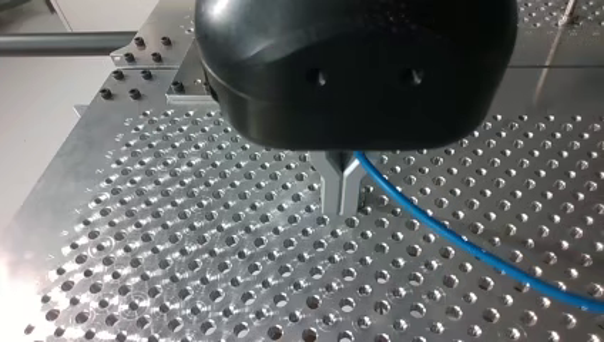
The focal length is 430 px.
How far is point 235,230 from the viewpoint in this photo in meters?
0.30

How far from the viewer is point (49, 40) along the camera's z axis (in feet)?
1.81

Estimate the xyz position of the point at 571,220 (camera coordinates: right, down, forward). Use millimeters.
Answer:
(171, 23, 281)

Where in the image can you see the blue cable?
(457,242)

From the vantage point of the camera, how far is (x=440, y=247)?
276 millimetres

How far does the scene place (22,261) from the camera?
0.30m

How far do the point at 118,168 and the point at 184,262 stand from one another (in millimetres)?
114

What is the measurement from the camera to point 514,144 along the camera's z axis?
0.33m

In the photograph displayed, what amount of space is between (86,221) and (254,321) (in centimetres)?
15.3

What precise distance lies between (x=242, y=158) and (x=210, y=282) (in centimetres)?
10.8

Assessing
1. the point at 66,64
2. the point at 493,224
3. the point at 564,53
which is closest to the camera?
the point at 493,224

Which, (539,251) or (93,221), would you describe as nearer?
(539,251)

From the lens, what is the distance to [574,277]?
0.26 m

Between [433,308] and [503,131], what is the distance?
0.537 feet

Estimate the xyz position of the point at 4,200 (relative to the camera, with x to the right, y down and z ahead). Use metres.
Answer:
(-0.918, 0.048, 1.317)

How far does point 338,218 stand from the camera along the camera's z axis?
0.30 metres

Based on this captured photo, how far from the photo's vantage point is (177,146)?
363 millimetres

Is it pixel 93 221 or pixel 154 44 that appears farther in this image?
pixel 154 44
